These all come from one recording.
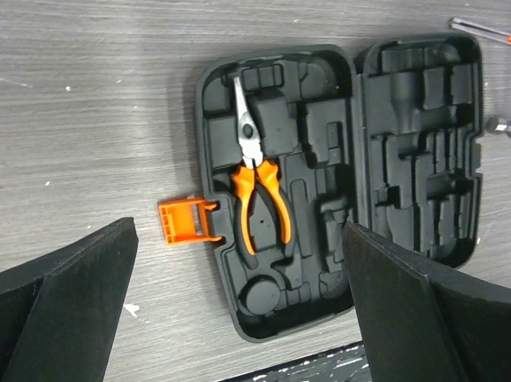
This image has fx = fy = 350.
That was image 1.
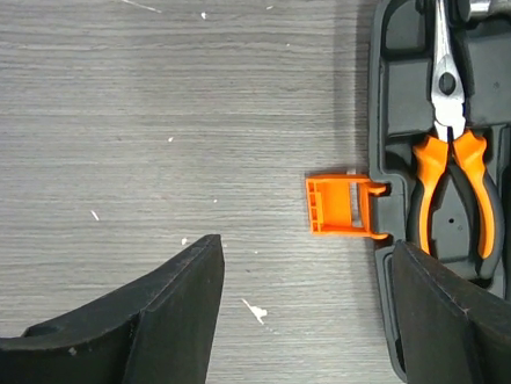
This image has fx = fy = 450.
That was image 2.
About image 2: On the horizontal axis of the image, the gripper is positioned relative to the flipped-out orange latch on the left.
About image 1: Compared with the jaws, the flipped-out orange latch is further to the left in the image.
